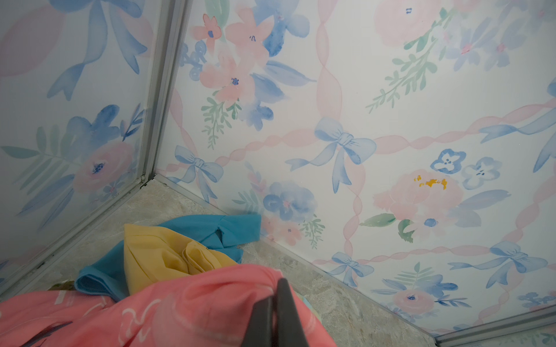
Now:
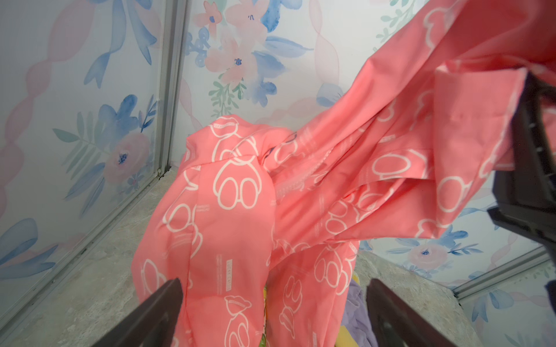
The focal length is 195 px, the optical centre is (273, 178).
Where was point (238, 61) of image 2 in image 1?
[235, 80]
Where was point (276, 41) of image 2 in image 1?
[278, 67]
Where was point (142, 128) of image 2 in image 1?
[125, 137]
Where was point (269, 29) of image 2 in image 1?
[271, 54]
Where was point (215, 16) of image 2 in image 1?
[214, 31]
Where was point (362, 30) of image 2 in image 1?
[370, 70]
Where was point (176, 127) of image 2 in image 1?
[164, 137]
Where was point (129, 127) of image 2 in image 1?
[108, 137]
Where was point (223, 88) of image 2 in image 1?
[217, 106]
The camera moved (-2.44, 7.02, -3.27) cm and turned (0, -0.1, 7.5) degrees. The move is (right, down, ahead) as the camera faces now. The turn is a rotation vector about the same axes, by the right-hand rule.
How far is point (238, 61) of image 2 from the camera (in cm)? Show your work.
Same point in image 1: (235, 80)
Lens distortion: small, but non-square pixels can throw off triangulation
Depth by eye ≈ 44.8 cm
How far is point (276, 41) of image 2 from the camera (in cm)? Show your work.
Same point in image 1: (278, 67)
Lens distortion: small, but non-square pixels can throw off triangulation
Depth by eye ≈ 42.1 cm
